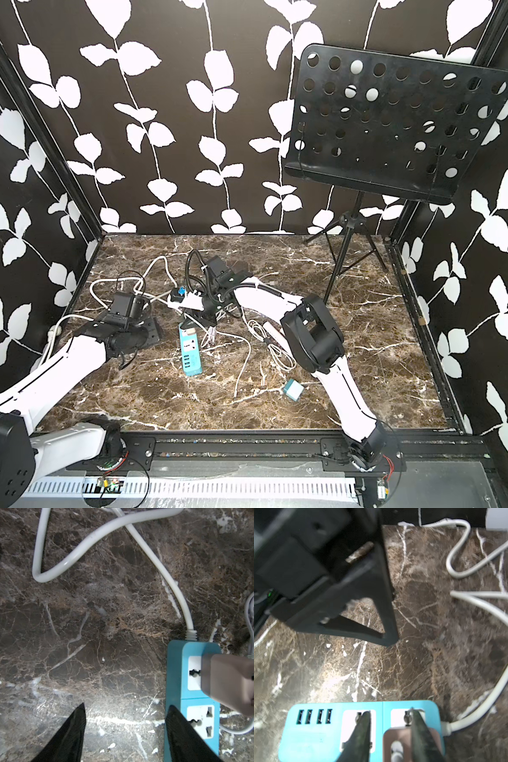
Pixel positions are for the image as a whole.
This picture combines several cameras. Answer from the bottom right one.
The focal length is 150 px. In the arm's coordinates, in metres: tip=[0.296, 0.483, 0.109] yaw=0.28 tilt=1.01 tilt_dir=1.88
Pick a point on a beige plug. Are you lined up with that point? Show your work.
Beige plug: at (398, 735)
Going straight down, the gripper lands at: (391, 722)
Gap right in the image: about 0.006 m
Gap up in the image: about -0.009 m
Image right, in the arm's axes = (cos(yaw), sin(yaw)) = (cos(0.28), sin(0.28)) = (0.961, 0.276)
Image up, in the arm's axes = (-sin(yaw), cos(yaw)) = (-0.276, 0.961)
Move = gap right * image right + gap up * image up = 0.006 * (0.961, 0.276) + (-0.009) * (-0.276, 0.961) = (0.008, -0.007) m
New position = tip + move = (0.296, 0.483) + (0.008, -0.007) = (0.304, 0.476) m
Length of the move = sqrt(0.008^2 + (-0.007)^2) = 0.011 m
Lined up (within 0.02 m)? 0.011 < 0.02, so yes
